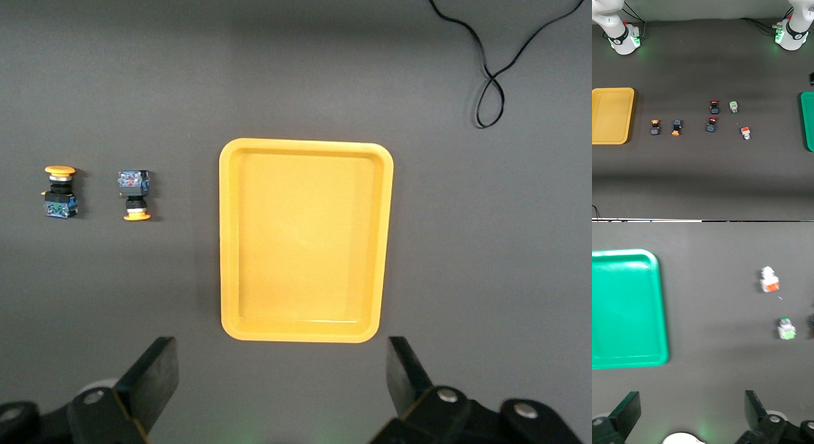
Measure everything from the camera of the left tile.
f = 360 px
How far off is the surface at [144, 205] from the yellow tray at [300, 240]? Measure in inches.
10.1 inches
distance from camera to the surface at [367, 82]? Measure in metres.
0.549 metres
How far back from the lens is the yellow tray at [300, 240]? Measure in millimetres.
598 millimetres
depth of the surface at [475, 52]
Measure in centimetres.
54.2 centimetres
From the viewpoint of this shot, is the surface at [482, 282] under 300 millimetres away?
Nope
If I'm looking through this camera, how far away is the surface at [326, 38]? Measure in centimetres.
53.5 centimetres
